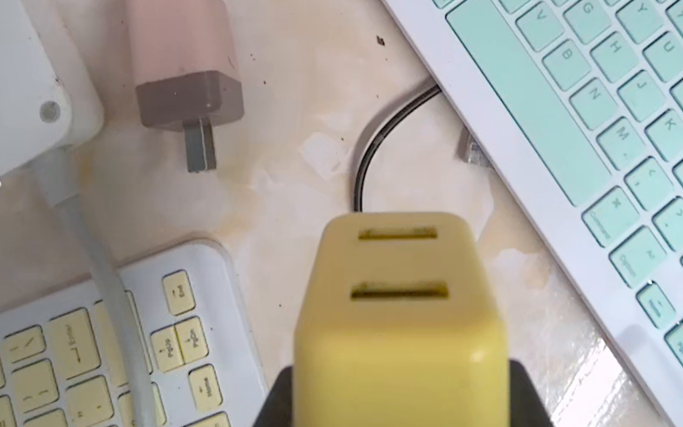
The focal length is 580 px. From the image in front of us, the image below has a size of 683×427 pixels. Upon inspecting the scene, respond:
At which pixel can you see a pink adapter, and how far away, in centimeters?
(180, 32), 18.6 centimeters

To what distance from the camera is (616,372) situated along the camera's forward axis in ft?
0.755

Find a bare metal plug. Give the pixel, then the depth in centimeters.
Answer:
[472, 150], 22.4 centimeters

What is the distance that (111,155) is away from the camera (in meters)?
0.232

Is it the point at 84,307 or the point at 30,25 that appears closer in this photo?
the point at 30,25

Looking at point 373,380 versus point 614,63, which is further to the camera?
point 614,63

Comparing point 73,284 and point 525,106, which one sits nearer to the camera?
point 525,106

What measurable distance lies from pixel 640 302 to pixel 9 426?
23.1 cm

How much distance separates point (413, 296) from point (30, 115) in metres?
0.177

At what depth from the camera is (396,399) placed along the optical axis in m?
0.069

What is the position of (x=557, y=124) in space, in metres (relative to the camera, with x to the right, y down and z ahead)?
(0.082, -0.032, 0.212)

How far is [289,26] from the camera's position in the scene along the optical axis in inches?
8.79

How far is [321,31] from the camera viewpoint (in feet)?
0.731

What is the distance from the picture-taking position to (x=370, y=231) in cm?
9.5

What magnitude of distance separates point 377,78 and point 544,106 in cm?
6.5

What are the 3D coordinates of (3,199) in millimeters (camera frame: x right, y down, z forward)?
(-127, -8, 236)

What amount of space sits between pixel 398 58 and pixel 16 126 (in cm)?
13.6

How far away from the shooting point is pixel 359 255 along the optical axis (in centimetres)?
8.6

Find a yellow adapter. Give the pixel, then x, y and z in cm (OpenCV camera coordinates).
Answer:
(401, 293), at (0.8, 0.9, 7.8)

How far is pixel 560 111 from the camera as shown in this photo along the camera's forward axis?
211 millimetres
